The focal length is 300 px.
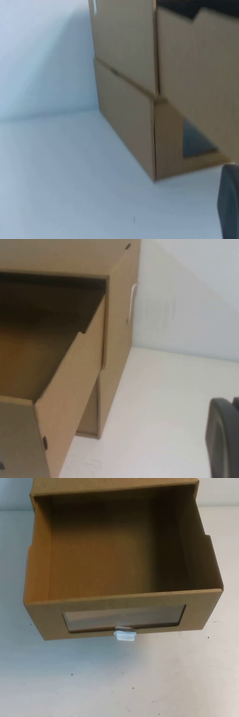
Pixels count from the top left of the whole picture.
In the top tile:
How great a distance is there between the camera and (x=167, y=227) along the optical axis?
365 mm

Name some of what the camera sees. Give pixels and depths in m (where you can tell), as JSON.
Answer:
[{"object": "white wall", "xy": [25, 54], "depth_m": 0.658}, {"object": "box", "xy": [125, 114]}]

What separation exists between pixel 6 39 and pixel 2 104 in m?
0.15

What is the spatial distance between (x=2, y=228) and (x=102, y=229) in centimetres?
12.7

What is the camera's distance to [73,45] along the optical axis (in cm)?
67.3

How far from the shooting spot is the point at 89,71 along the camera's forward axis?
2.319ft

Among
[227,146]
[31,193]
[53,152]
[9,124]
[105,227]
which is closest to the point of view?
[227,146]

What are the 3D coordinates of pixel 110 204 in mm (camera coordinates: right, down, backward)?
(-12, 117, -413)

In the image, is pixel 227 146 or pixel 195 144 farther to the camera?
pixel 195 144

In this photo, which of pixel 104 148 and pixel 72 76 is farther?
pixel 72 76

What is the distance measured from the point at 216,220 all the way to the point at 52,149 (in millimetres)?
324

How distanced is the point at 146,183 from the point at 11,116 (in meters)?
0.40

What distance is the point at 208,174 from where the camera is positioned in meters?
0.46

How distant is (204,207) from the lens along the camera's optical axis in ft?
1.30

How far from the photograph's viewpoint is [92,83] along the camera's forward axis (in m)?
0.72

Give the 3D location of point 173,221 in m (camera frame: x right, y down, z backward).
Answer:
(0.067, 0.128, -0.375)

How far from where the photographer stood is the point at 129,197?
424mm

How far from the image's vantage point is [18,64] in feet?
2.17
